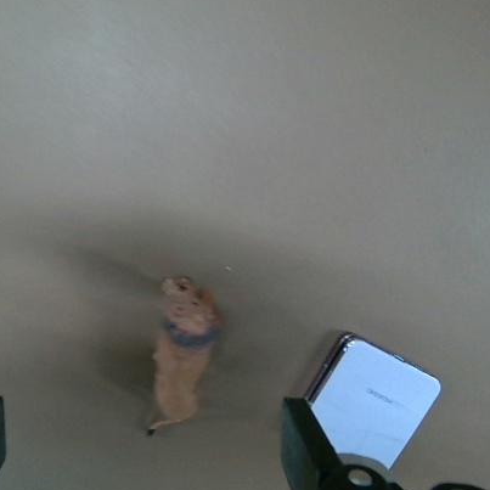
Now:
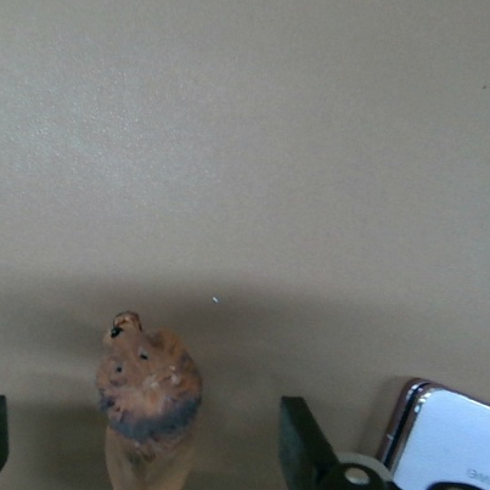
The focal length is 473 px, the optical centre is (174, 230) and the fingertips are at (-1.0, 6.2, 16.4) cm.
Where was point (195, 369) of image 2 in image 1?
[219, 312]
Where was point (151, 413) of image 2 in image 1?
[198, 333]
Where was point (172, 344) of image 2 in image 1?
[207, 297]
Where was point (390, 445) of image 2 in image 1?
[325, 371]
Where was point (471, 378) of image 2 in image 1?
[382, 335]
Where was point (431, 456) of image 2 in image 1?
[347, 378]
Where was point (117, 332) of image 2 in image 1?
[181, 288]
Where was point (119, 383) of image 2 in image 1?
[180, 315]
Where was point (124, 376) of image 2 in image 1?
[185, 312]
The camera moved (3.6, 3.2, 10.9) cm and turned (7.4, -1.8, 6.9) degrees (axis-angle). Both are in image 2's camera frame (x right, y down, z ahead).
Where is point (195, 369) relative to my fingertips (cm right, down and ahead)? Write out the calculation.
In image 1: (219, 312)
Lens distortion: small
Without the rotation = (219, 312) rotated by (-7.4, 1.8, -6.9) degrees = (249, 370)
Disparity in x = 249 − 195 = 54 px
Pixels from centre = 249 − 174 = 75 px
Depth = (focal length × move right − pixels from centre × move ahead) ÷ disparity = (473 × 3.6 − 75 × 10.9) ÷ 54 = (1702.8 − 817.5) ÷ 54 = 885.3 ÷ 54 = 16.4 cm
Right of the camera = (x − centre x) × depth ÷ focal length = (195 − 174) × 16.4 ÷ 473 = 0.7 cm
Down from the camera = (y − centre y) × depth ÷ focal length = (369 − 230) × 16.4 ÷ 473 = 4.8 cm
Offset = (right, down, depth) − fingertips = (0.7, 4.8, 16.4) − (-1.0, 6.2, 16.4) = (1.7, -1.4, 0.0) cm
Is that point where the fingertips would close? maybe
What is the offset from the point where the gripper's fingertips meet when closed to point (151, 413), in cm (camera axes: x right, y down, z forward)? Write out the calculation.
In image 1: (198, 333)
Lens distortion: small
Without the rotation = (198, 333) rotated by (-7.4, 1.8, -6.9) degrees = (231, 395)
Disparity in x = 231 − 151 = 80 px
Pixels from centre = 231 − 174 = 57 px
Depth = (focal length × move right − pixels from centre × move ahead) ÷ disparity = (473 × 3.6 − 57 × 10.9) ÷ 80 = (1702.8 − 621.3) ÷ 80 = 1081.5 ÷ 80 = 13.5 cm
Right of the camera = (x − centre x) × depth ÷ focal length = (151 − 174) × 13.5 ÷ 473 = -0.7 cm
Down from the camera = (y − centre y) × depth ÷ focal length = (413 − 230) × 13.5 ÷ 473 = 5.2 cm
Offset = (right, down, depth) − fingertips = (-0.7, 5.2, 13.5) − (-1.0, 6.2, 16.4) = (0.3, -1.0, -2.9) cm
Is that point where the fingertips would close? maybe
